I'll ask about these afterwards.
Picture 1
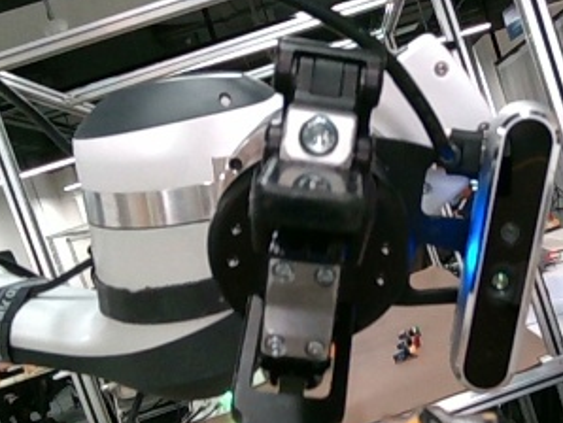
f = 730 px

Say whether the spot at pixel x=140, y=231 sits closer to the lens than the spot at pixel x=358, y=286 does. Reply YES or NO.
NO
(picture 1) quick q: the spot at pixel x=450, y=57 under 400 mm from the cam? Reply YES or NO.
YES
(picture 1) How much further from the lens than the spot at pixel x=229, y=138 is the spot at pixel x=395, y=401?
1659 mm
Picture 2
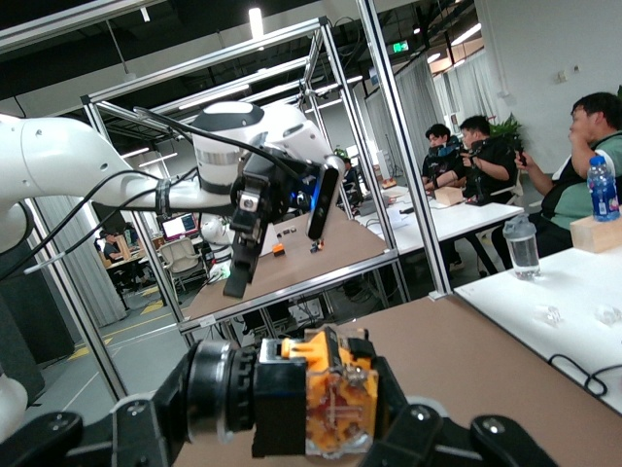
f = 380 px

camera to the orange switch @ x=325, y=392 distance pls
124 mm
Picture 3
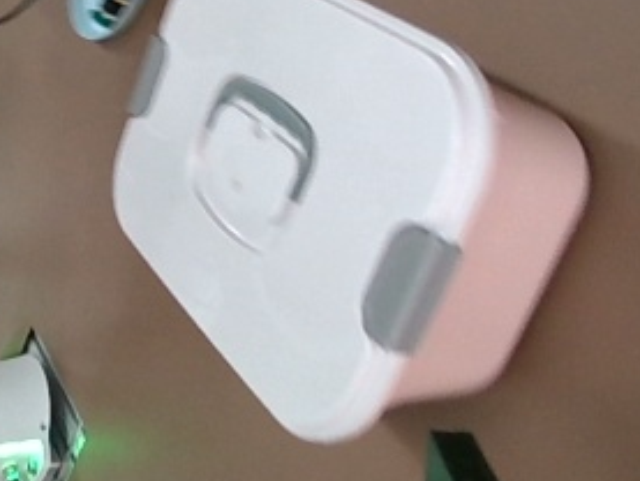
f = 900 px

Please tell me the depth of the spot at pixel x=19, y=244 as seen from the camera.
1201 mm
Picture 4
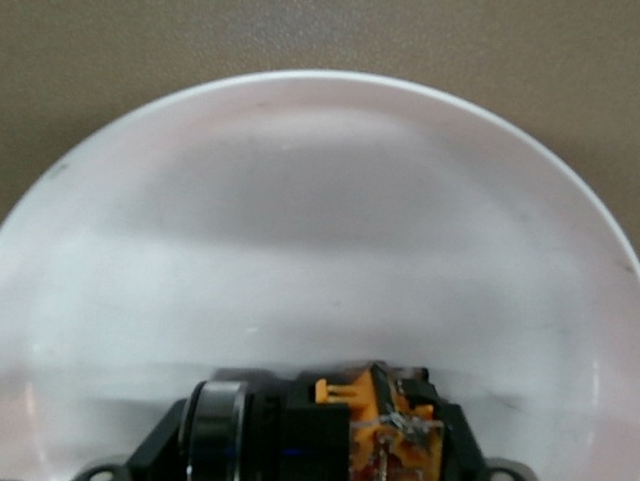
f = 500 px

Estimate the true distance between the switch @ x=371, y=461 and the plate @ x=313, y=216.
64 mm
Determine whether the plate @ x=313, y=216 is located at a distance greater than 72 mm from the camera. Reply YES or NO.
YES
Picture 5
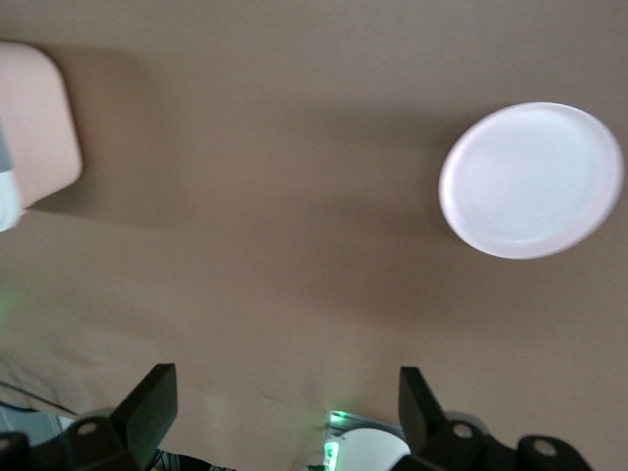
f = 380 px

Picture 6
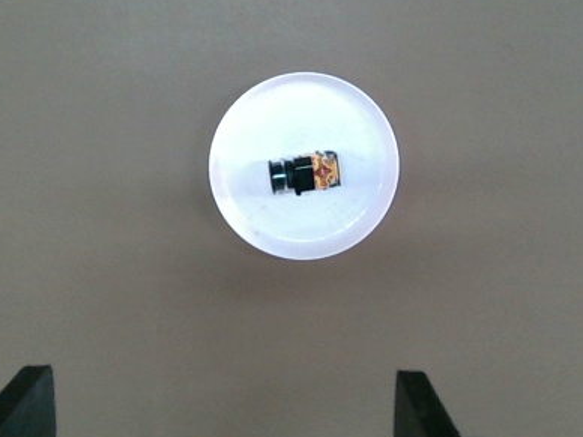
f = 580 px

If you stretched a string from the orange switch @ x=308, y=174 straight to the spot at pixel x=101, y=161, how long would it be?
208 mm
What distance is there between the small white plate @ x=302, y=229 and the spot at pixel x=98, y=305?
228 mm
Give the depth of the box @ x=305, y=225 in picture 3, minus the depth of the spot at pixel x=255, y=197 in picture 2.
107 mm
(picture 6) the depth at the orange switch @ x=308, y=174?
553 mm
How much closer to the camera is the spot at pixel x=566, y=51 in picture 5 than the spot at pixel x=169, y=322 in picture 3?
519 mm
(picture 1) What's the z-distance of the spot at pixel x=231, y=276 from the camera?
277 mm
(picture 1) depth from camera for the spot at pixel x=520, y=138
256 mm
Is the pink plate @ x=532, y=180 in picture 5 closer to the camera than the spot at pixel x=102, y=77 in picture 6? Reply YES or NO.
YES
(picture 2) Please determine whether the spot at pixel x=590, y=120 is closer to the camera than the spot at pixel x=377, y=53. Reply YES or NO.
NO
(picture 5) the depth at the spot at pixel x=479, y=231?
478 mm
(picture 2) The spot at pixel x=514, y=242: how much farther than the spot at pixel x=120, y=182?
706 mm
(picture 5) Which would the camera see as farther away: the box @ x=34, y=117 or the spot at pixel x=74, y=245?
The spot at pixel x=74, y=245
